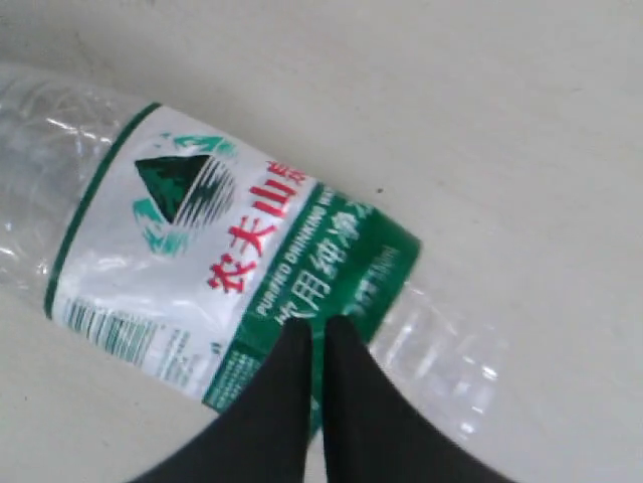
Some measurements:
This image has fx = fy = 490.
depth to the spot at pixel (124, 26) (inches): 6
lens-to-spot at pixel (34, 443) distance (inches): 8
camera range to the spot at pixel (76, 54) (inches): 7
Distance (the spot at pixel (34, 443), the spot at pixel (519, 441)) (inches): 8
